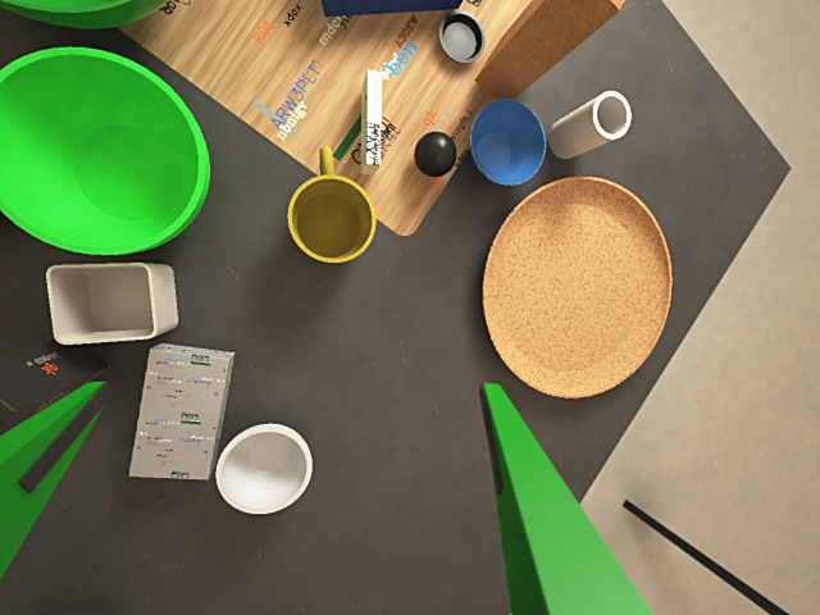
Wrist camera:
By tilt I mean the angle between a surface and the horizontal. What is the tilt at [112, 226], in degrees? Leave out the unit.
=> 43
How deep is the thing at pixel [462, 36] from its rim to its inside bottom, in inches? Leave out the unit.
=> 0.3
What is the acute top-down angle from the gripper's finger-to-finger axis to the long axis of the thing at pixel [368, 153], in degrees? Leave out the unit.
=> 89
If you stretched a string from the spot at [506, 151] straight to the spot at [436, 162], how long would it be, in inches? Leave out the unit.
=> 4.1
